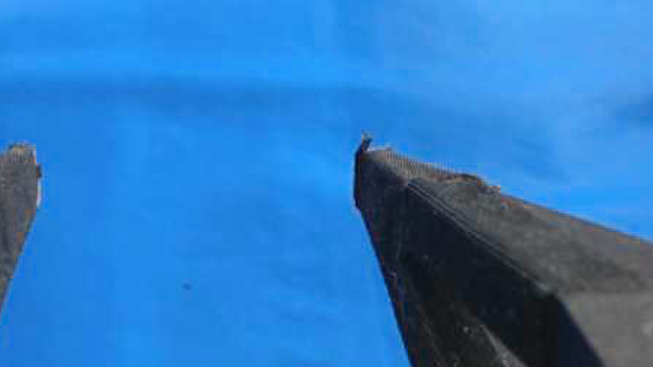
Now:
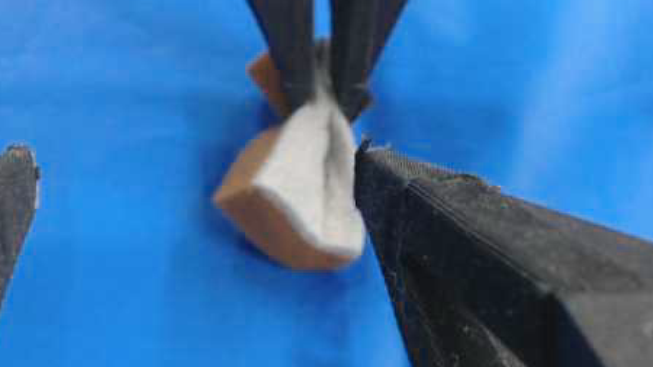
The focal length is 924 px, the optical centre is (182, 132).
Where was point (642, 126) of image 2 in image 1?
[642, 126]
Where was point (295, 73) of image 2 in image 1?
moved
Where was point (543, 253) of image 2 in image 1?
on the gripper
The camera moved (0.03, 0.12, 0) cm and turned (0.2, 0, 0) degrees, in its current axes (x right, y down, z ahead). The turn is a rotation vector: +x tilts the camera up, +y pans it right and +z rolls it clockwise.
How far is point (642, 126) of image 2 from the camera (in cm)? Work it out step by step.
Same point in image 1: (642, 126)
Lens distortion: small
With the camera's turn undone = (642, 126) rotated by (-0.2, 0, 0) degrees = (642, 129)
Disparity in y = 129 − 126 = 3 px, too small to triangulate
Estimated depth ≈ 41.4 cm
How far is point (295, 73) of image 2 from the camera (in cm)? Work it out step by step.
Same point in image 1: it moved, so can't triangulate
Estimated depth ≈ 34.8 cm
